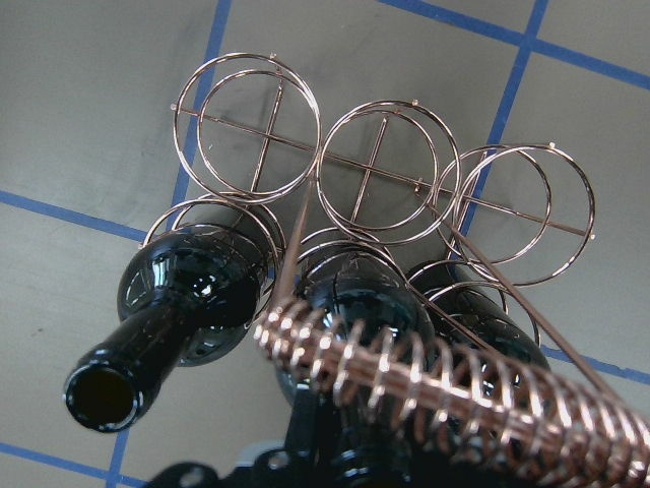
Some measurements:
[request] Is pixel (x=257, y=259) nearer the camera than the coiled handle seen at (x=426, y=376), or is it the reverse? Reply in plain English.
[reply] Of pixel (x=257, y=259) and the coiled handle seen at (x=426, y=376), the shallower in depth is the coiled handle seen at (x=426, y=376).
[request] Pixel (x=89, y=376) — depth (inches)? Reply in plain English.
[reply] Pixel (x=89, y=376) appears at a camera distance of 6in.
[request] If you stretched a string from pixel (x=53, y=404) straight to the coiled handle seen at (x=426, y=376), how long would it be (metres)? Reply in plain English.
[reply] A string stretched from pixel (x=53, y=404) to the coiled handle seen at (x=426, y=376) would measure 0.45m.
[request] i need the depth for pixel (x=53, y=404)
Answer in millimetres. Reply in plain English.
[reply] In this image, the depth of pixel (x=53, y=404) is roughly 434mm.
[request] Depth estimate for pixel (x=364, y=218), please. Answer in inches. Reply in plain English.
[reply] The range from the camera to pixel (x=364, y=218) is 16in.
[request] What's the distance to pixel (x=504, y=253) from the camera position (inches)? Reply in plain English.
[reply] The z-distance from the camera to pixel (x=504, y=253) is 16in.
